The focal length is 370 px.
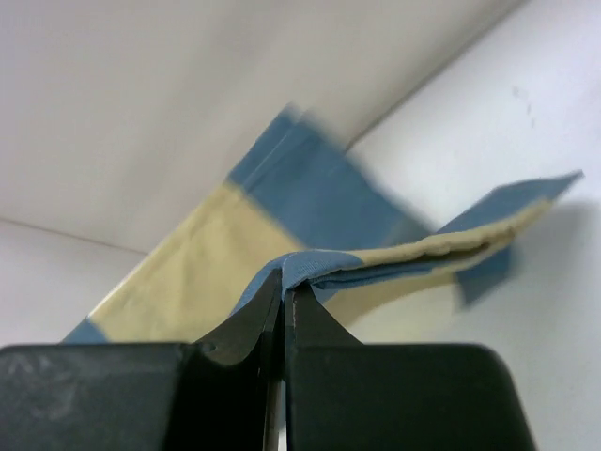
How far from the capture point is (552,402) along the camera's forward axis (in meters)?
0.320

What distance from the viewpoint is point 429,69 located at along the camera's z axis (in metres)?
0.568

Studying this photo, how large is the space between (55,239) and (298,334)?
0.927 m

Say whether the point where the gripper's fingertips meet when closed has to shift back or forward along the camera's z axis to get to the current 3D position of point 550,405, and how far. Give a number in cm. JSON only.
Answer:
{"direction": "forward", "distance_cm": 17.2}

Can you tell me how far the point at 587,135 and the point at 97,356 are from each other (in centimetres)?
46.0

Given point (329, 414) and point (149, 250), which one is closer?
point (329, 414)

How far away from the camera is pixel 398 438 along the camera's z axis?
29 millimetres

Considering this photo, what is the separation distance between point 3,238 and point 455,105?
2.929 ft

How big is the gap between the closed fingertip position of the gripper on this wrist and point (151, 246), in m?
0.847

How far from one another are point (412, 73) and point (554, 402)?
1.537 ft

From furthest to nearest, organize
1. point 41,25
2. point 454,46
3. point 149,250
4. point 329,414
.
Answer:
point 149,250
point 454,46
point 41,25
point 329,414

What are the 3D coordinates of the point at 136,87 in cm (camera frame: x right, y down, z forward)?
(-25.0, -21.1, 55.5)

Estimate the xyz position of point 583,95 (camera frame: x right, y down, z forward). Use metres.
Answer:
(0.291, -0.137, 0.380)

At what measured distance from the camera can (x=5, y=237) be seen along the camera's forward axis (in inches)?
30.21

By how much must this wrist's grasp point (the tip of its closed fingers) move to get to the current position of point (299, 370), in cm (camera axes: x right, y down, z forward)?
(0.5, -0.7, -11.7)

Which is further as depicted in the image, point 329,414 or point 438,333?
point 438,333

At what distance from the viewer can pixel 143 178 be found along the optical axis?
0.714 metres

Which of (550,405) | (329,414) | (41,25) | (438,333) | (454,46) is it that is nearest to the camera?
(329,414)

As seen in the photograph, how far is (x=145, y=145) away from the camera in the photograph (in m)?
0.648

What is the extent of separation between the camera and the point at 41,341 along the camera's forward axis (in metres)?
0.724

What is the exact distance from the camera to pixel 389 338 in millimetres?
471

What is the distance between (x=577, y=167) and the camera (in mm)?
363

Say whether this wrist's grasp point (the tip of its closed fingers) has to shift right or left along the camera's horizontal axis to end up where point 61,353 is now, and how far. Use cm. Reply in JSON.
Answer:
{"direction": "left", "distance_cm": 1.7}

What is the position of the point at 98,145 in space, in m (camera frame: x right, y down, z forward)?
(-0.354, -0.144, 0.639)

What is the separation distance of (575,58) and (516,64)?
6.5 cm

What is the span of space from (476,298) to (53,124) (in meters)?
0.668

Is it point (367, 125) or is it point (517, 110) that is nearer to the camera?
point (517, 110)
